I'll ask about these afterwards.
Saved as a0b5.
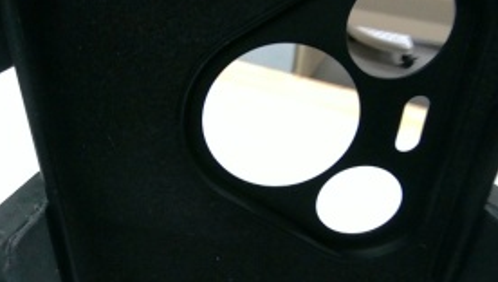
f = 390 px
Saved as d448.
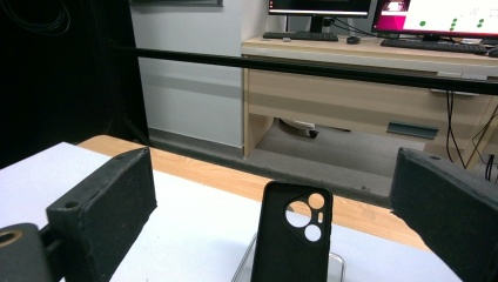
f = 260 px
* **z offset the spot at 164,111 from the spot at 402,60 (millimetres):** 719
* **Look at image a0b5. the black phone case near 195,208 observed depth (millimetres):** 73
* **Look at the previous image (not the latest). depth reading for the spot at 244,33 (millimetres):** 62
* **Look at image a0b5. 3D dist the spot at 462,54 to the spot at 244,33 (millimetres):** 36
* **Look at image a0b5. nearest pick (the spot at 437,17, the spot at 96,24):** spot at 96,24
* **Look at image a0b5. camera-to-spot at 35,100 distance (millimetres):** 63
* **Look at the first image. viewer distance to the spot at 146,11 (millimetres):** 60
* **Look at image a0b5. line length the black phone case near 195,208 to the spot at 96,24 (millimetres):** 37
